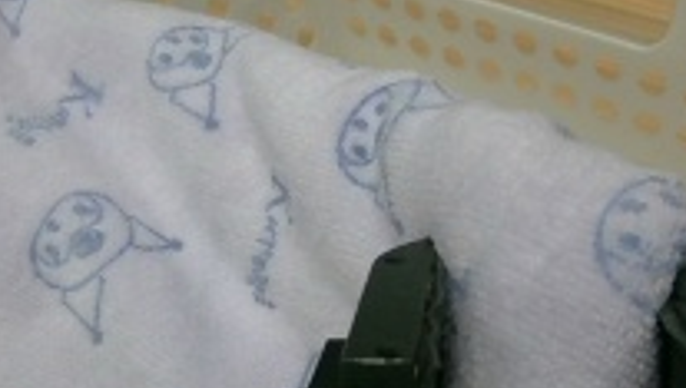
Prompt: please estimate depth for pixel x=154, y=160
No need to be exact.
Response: 14 cm

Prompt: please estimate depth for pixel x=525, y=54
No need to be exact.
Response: 23 cm

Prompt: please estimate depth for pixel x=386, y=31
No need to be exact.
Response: 27 cm

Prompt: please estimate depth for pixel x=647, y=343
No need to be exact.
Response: 8 cm

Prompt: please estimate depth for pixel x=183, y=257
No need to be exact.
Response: 13 cm

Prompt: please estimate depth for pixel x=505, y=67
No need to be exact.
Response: 24 cm

